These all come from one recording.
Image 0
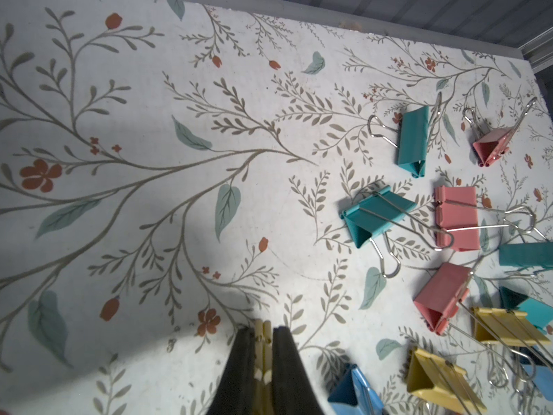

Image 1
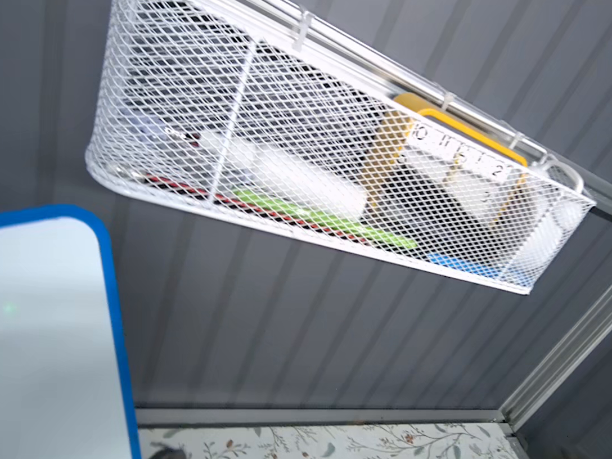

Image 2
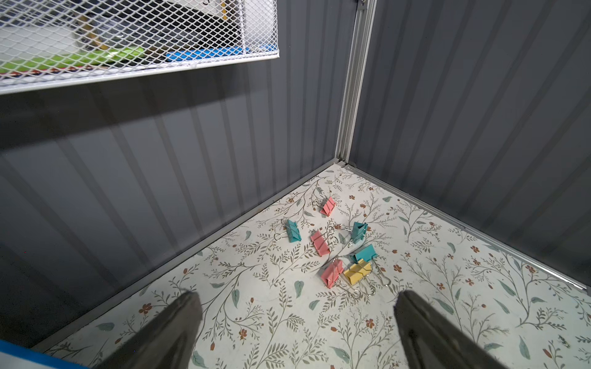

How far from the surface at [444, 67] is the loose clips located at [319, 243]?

Around 47.8 centimetres.

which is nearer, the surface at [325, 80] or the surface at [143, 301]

The surface at [143, 301].

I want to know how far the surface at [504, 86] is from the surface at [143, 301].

Around 80.3 centimetres.

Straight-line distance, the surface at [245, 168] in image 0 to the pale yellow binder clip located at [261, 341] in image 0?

Around 9.2 centimetres.

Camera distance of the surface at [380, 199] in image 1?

Around 30.0 centimetres.

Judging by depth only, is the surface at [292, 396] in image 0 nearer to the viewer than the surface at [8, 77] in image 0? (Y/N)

Y.

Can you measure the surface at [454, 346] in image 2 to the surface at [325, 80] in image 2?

Around 59.6 centimetres.

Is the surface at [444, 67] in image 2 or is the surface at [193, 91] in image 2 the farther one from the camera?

The surface at [444, 67] in image 2.

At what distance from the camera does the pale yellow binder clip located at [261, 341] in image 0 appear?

Around 9.4 centimetres.

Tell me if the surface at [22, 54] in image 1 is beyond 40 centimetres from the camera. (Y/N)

N.

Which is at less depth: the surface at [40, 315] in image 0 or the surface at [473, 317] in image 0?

The surface at [40, 315] in image 0.

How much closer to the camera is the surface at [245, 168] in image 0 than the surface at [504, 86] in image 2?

27.8 centimetres.

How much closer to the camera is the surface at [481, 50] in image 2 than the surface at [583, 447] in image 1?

18.1 centimetres.

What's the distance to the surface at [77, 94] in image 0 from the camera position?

Around 11.4 centimetres.

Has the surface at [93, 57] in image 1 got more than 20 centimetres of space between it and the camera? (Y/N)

Y.

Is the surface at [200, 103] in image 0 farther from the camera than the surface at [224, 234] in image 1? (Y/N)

N.

